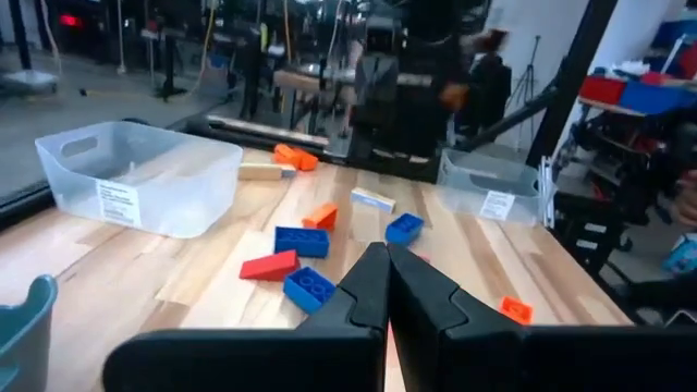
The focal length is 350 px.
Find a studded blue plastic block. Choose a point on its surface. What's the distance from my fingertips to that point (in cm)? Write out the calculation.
Where the fingertips would meet: at (384, 261), depth ≈ 11.0 cm
Studded blue plastic block: at (403, 232), depth ≈ 48.7 cm
Forward = object depth - fingertip depth = 48.7 - 11.0 = 37.7 cm
Right of the fingertips ≈ 6.2 cm
Down from the fingertips ≈ 2.6 cm
Total distance = √(forward² + right² + down²) = √(37.7² + 6.2² + 2.6²) = 38.3 cm
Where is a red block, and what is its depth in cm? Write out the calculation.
Location: (267, 268)
Edges: (240, 277), (299, 261)
Size in pixels = √((299 - 240)² + (277 - 261)²) = 61 px
Physical size ≈ 6.3 cm
Distance = focal length × physical size / size in pixels = 350 × 6.3 / 61 = 36.1 cm
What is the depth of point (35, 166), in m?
2.127
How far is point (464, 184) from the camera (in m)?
0.624
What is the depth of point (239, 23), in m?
3.656
